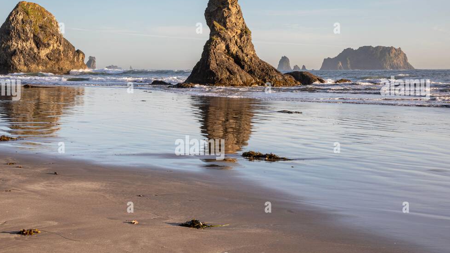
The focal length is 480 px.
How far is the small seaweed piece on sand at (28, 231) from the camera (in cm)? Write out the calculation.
Opposite edges: (17, 233), (40, 231)
True size ≈ 22.8 cm
Apparent size = √((40 - 17)² + (233 - 231)²) = 23 px
Distance from the camera = focal length · true size / apparent size = 480 · 22.8 / 23 = 475.8 cm
